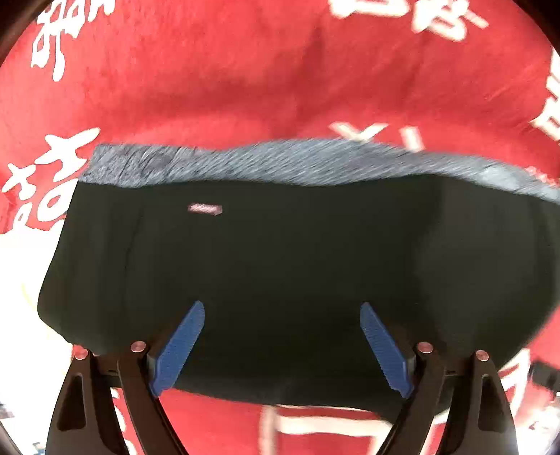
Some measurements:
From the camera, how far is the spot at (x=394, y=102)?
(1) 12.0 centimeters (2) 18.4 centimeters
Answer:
(2)
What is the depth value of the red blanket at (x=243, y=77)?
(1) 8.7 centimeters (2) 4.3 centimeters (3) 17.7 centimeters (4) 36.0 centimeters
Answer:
(3)
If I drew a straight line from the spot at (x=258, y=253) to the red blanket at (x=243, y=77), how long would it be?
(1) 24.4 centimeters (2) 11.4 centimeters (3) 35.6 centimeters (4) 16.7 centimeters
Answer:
(4)
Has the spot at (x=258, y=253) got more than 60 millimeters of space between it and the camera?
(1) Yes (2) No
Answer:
(1)
